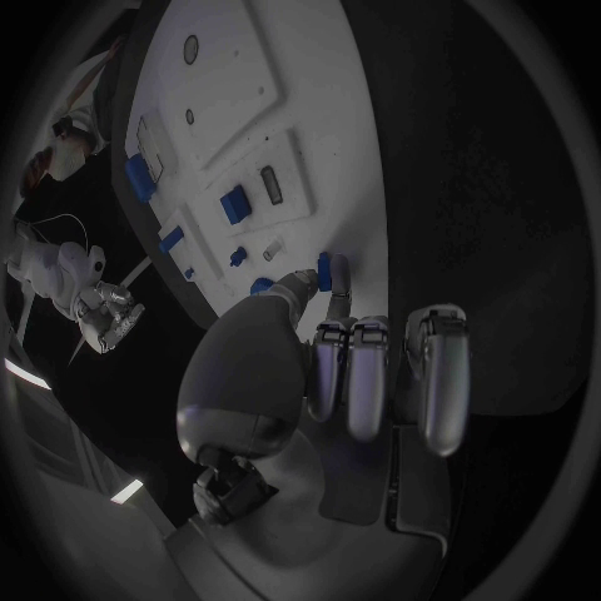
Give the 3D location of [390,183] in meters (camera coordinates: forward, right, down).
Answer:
(0.089, 0.055, -0.060)

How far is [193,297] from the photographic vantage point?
1.525 ft

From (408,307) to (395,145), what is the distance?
11.2 cm

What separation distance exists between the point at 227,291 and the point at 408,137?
12.10 inches

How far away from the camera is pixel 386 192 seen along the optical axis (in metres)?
0.094

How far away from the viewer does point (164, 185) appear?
0.609ft

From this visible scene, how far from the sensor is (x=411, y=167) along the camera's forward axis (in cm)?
7.7

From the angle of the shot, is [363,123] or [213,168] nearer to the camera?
[363,123]

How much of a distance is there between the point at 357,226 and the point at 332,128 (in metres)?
0.057

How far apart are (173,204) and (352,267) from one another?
0.896 ft

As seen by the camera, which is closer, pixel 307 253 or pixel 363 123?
pixel 363 123

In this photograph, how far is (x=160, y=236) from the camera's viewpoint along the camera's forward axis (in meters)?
0.267

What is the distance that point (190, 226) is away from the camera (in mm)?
201

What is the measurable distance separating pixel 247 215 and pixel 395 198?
0.125 meters

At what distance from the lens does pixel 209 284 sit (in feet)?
1.025

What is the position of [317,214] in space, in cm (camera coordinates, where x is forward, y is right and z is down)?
(12.5, 1.1, -5.4)

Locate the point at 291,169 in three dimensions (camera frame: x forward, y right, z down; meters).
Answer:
(0.102, -0.008, -0.072)

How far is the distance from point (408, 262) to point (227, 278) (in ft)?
0.837

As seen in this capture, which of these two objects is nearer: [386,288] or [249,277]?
[386,288]

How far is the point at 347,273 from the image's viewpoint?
130 mm

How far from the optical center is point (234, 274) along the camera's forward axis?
9.64 inches

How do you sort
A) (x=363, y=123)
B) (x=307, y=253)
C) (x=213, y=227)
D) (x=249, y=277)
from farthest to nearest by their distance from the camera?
1. (x=249, y=277)
2. (x=213, y=227)
3. (x=307, y=253)
4. (x=363, y=123)

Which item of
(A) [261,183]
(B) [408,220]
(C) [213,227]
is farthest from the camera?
(C) [213,227]
